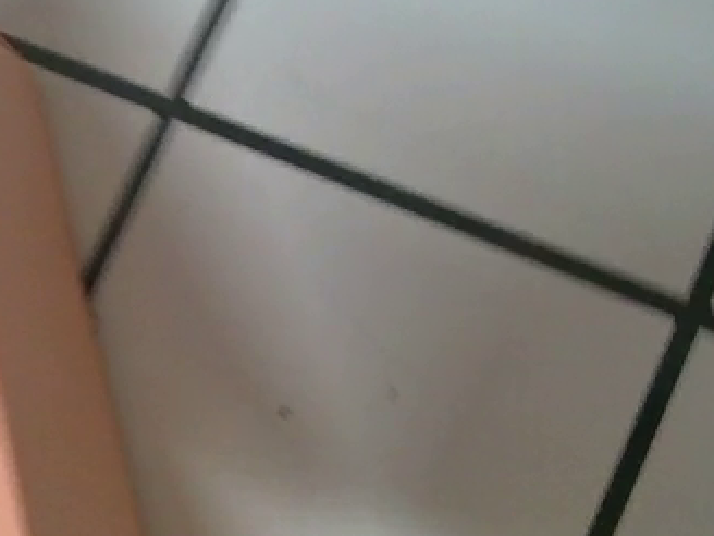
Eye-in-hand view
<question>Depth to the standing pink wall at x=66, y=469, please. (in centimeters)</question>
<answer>about 13 cm</answer>
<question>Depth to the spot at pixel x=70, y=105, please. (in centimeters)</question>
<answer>about 17 cm</answer>
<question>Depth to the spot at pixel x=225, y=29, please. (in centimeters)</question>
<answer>about 17 cm</answer>
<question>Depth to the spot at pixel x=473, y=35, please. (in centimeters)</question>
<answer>about 16 cm</answer>
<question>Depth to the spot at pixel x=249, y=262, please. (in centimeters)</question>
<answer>about 16 cm</answer>
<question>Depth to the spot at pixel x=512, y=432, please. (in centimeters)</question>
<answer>about 15 cm</answer>
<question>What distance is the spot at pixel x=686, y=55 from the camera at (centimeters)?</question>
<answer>about 16 cm</answer>
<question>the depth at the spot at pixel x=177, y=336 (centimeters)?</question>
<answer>about 16 cm</answer>
